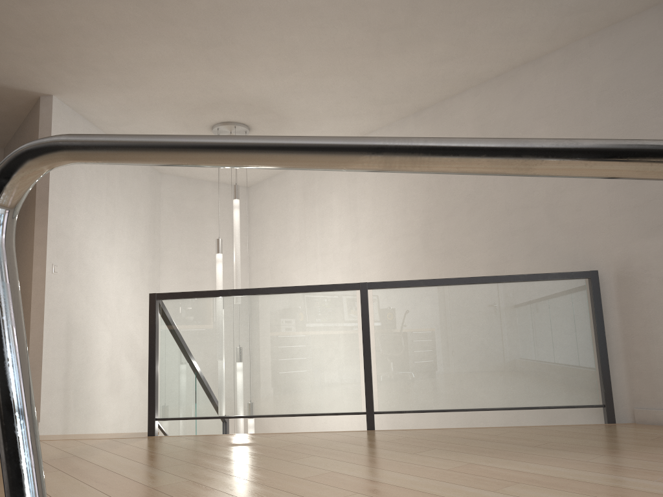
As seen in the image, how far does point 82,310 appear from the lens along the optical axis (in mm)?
4993

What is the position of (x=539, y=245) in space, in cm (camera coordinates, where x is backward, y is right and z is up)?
(-432, 157, 2)

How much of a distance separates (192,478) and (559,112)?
3.52m

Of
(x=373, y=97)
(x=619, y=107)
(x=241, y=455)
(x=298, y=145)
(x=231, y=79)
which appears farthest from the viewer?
(x=373, y=97)

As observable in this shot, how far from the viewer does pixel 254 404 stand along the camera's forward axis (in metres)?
3.99

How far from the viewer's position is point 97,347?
205 inches

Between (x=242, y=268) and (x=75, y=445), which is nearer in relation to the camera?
(x=75, y=445)

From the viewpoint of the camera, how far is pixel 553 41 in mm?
4194

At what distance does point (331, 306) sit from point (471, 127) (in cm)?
205

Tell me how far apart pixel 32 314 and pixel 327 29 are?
3091 mm

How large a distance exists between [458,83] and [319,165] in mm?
4905

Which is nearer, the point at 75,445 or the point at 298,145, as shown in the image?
the point at 298,145

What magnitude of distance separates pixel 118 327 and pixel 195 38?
3023 mm

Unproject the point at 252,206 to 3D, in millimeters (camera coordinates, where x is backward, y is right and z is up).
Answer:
(-7589, -1040, 552)

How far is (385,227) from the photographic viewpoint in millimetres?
5619

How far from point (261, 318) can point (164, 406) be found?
0.92 m

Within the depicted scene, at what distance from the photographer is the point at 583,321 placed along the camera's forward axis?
386 centimetres

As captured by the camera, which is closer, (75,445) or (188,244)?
(75,445)

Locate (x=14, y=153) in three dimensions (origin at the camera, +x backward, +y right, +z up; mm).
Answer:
(-249, -137, 41)

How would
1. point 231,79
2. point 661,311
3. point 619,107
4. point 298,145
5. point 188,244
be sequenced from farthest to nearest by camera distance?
point 188,244 > point 231,79 > point 619,107 > point 661,311 > point 298,145

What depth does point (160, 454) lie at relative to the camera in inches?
130

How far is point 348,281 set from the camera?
5996mm

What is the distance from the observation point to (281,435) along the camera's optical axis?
3.82 m
